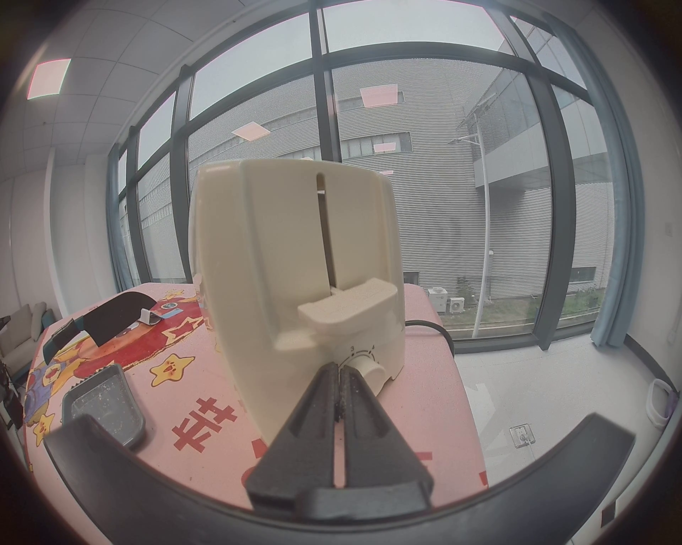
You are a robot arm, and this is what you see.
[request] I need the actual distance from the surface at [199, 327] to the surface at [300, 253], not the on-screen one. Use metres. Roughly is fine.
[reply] 0.28
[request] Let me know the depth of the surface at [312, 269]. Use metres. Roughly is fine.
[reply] 0.09
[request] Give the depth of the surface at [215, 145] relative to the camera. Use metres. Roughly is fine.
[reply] 1.16
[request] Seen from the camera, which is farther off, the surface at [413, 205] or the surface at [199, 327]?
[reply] surface at [413, 205]
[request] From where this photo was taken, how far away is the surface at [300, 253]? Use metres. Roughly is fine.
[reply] 0.08
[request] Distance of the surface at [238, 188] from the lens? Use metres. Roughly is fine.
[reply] 0.06
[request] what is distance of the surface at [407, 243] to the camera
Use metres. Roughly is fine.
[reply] 1.01
